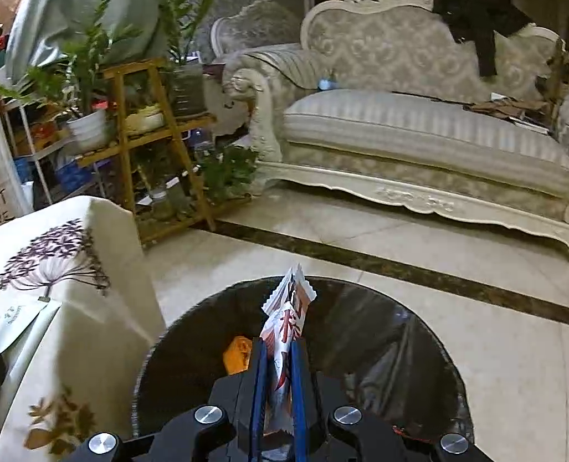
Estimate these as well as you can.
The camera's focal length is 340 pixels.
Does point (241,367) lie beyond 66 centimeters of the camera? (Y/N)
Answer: N
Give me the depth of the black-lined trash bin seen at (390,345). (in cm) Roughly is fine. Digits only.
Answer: 31
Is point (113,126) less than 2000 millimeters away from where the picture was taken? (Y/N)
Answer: Y
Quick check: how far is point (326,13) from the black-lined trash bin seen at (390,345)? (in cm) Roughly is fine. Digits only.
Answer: 212
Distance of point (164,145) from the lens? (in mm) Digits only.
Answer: 1298
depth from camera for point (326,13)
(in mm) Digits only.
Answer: 1819
